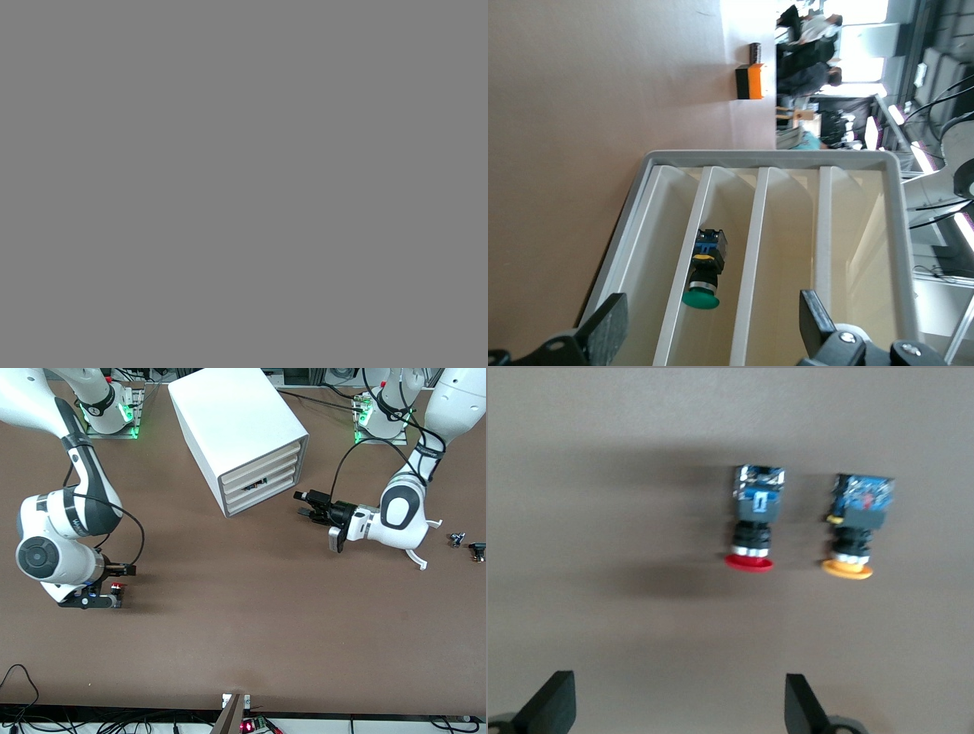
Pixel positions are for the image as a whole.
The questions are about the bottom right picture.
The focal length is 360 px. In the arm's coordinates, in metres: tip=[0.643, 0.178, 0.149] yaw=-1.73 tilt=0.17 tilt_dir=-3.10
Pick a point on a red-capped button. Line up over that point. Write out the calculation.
Red-capped button: pixel (753, 527)
Going straight down, the gripper lands at: (687, 572)
Gap right in the image ≈ 0.050 m
Gap up in the image ≈ 0.046 m
Image right, in the arm's axes = (cos(yaw), sin(yaw)) = (cos(-1.73), sin(-1.73)) = (-0.159, -0.987)
Image up, in the arm's axes = (-sin(yaw), cos(yaw)) = (0.987, -0.159)
Move = gap right · image right + gap up · image up = 0.050 · (-0.159, -0.987) + 0.046 · (0.987, -0.159) = (0.037, -0.057) m
New position = tip + move = (0.643, 0.178) + (0.037, -0.057) = (0.680, 0.121) m
Length of the move = √(0.037² + (-0.057)²) = 0.068 m
Lined up before moving (within 0.02 m)? 0.068 ≥ 0.02, so no
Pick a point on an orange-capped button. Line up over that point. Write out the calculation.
Orange-capped button: pixel (855, 531)
Going straight down, the gripper lands at: (687, 572)
Gap right in the image ≈ 0.132 m
Gap up in the image ≈ 0.040 m
Image right, in the arm's axes = (cos(yaw), sin(yaw)) = (cos(-1.73), sin(-1.73)) = (-0.159, -0.987)
Image up, in the arm's axes = (-sin(yaw), cos(yaw)) = (0.987, -0.159)
Move = gap right · image right + gap up · image up = 0.132 · (-0.159, -0.987) + 0.040 · (0.987, -0.159) = (0.018, -0.137) m
New position = tip + move = (0.643, 0.178) + (0.018, -0.137) = (0.661, 0.041) m
Length of the move = √(0.018² + (-0.137)²) = 0.138 m
Lined up before moving (within 0.02 m)? 0.138 ≥ 0.02, so no
